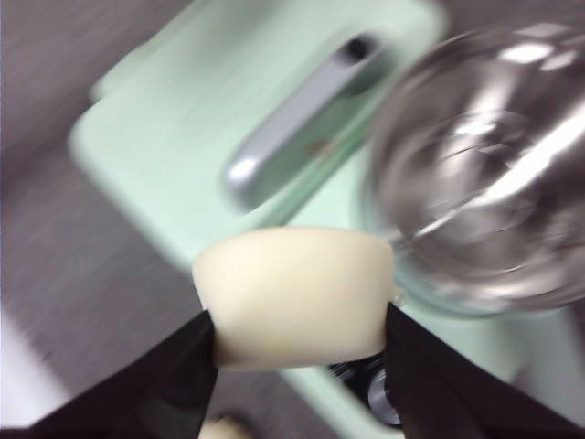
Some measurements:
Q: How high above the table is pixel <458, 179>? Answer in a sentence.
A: It's 10.2 cm up.
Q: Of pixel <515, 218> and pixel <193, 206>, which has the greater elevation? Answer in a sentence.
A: Pixel <515, 218> is higher.
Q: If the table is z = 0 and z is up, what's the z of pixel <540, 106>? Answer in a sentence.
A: Its height is 12.4 cm.
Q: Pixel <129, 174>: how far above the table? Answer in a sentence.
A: Its height is 8.7 cm.
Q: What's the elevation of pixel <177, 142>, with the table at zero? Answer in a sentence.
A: It's 8.8 cm up.
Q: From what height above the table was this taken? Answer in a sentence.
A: The camera is at 34.8 cm.
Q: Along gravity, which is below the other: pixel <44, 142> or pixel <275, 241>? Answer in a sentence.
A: Pixel <44, 142> is lower.
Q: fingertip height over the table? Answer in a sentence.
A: I'd estimate 22.2 cm.
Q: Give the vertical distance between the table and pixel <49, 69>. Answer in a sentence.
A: Its height is 0.0 cm.
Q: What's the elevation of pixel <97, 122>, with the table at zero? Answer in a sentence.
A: It's 8.8 cm up.
